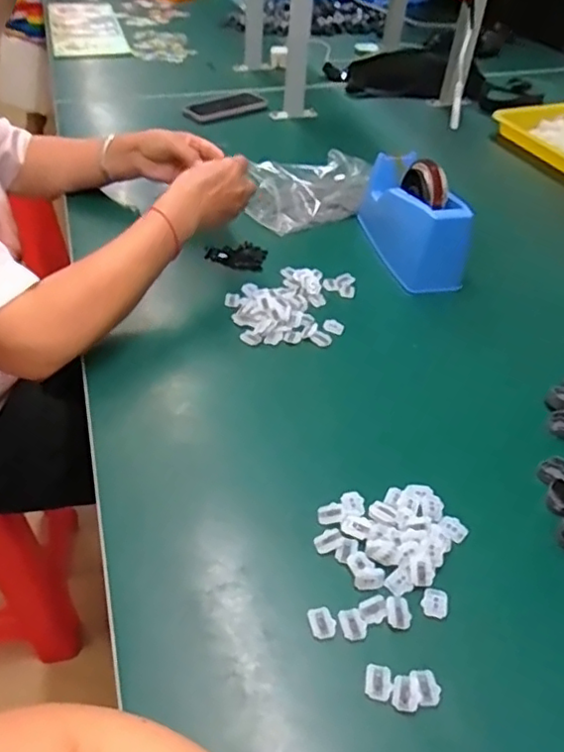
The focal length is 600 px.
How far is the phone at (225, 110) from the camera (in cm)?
114.7
